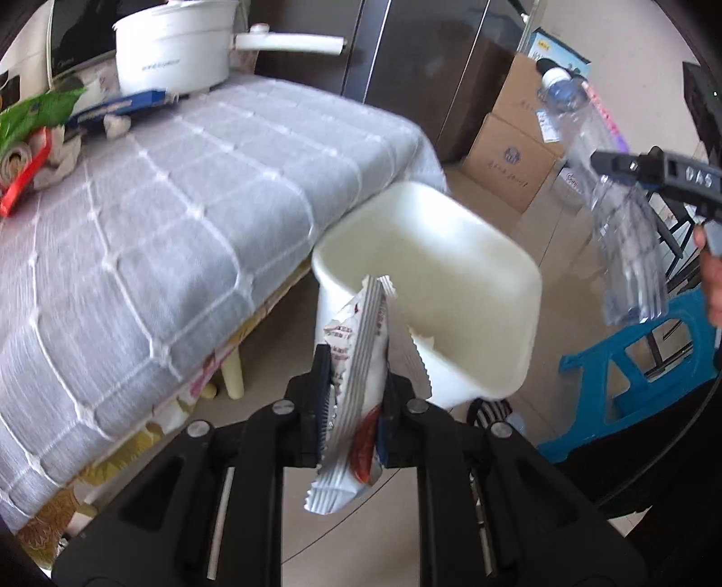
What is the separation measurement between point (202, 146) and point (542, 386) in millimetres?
743

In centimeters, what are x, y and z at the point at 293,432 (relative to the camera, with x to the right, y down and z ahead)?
(-1.6, 4.2, 7.0)

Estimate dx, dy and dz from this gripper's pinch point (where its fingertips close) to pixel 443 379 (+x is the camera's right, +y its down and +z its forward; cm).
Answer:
(7.1, 3.6, 6.2)

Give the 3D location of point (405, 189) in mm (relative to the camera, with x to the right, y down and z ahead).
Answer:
(72, -122, 339)

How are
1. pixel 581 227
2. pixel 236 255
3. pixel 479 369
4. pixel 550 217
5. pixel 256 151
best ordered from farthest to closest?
1. pixel 581 227
2. pixel 550 217
3. pixel 479 369
4. pixel 256 151
5. pixel 236 255

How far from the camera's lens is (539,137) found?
2.417 ft

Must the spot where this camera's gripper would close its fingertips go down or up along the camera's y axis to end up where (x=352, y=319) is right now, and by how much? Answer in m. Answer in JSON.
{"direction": "up", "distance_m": 0.020}

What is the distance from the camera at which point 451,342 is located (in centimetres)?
43.1

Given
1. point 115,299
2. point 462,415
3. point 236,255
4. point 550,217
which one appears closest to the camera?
point 115,299

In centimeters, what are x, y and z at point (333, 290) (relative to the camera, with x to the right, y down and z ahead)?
(-1.2, 0.4, 20.9)

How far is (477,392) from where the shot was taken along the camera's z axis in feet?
0.587

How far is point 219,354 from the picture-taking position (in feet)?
0.640

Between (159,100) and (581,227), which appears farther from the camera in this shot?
(581,227)

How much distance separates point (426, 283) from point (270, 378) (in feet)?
0.945

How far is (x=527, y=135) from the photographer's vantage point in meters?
0.762

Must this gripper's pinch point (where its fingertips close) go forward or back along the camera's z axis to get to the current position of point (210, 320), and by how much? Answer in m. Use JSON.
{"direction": "forward", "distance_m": 0.031}

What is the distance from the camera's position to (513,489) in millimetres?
40

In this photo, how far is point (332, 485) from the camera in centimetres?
6.6

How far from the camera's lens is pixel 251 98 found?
0.323m

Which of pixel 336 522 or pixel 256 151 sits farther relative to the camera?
pixel 336 522

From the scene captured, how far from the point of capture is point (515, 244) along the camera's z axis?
0.308 m

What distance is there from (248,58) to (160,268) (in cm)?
73.9

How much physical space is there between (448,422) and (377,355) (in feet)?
0.140

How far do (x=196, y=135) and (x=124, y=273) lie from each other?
0.191 meters

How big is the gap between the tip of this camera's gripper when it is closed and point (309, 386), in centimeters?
4.7

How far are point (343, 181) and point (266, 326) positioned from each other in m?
0.312

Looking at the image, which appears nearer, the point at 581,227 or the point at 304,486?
the point at 304,486
